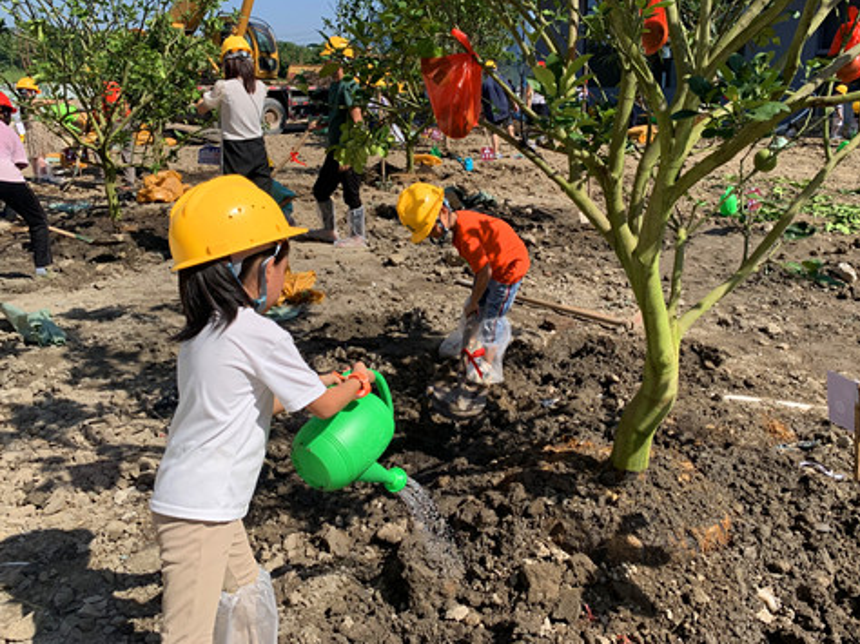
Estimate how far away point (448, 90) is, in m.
2.410
